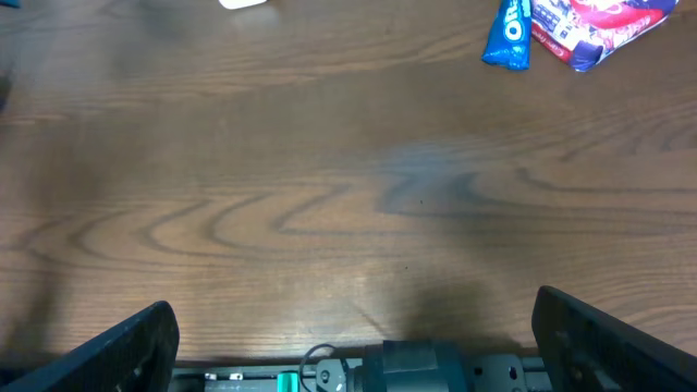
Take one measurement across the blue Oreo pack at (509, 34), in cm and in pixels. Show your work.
Real size ≈ 4.9 cm
Edge pixels: (490, 33), (529, 35)
Size in pixels = √((529 − 490)² + (35 − 33)²) = 39 px
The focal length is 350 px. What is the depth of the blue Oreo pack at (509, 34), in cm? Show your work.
Depth = focal length × real size / size in pixels = 350 × 4.9 / 39 = 44.0 cm
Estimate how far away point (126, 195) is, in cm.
51.6
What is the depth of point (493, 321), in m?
0.368
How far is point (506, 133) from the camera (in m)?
0.443
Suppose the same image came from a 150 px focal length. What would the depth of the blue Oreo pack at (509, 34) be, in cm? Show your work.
Depth = focal length × real size / size in pixels = 150 × 4.9 / 39 = 18.8 cm
